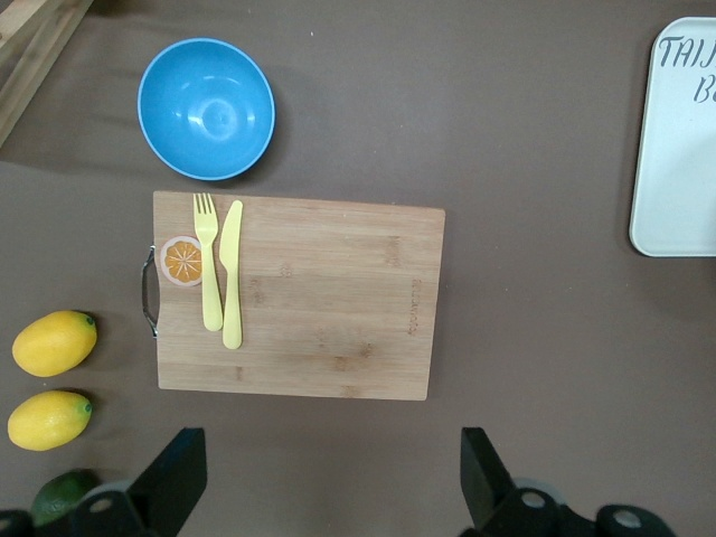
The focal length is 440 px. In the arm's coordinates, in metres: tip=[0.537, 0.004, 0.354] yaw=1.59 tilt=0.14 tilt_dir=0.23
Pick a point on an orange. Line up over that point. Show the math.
Orange: at (180, 256)
Where the gripper would land: (343, 261)
Offset right in the image ≈ -0.184 m
Offset up in the image ≈ 0.011 m
Image right, in the arm's axes = (cos(yaw), sin(yaw)) = (cos(1.59), sin(1.59)) = (-0.019, 1.000)
Image up, in the arm's axes = (-sin(yaw), cos(yaw)) = (-1.000, -0.019)
Move = offset right × image right + offset up × image up = -0.184 × (-0.019, 1.000) + 0.011 × (-1.000, -0.019) = (-0.008, -0.184) m
New position = tip + move = (0.537, 0.004) + (-0.008, -0.184) = (0.529, -0.180) m
Length of the move = √((-0.008)² + (-0.184)²) = 0.184 m
Lined up before the move (within 0.02 m)? 0.184 ≥ 0.02, so no
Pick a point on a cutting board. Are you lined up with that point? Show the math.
Cutting board: at (339, 276)
Where the gripper would land: (343, 261)
Offset right in the image ≈ -0.005 m
Offset up in the image ≈ -0.018 m
Image right, in the arm's axes = (cos(yaw), sin(yaw)) = (cos(1.59), sin(1.59)) = (-0.019, 1.000)
Image up, in the arm's axes = (-sin(yaw), cos(yaw)) = (-1.000, -0.019)
Move = offset right × image right + offset up × image up = -0.005 × (-0.019, 1.000) + (-0.018) × (-1.000, -0.019) = (0.018, -0.005) m
New position = tip + move = (0.537, 0.004) + (0.018, -0.005) = (0.555, -0.001) m
Length of the move = √(0.018² + (-0.005)²) = 0.019 m
Lined up (within 0.02 m)? 0.019 < 0.02, so yes
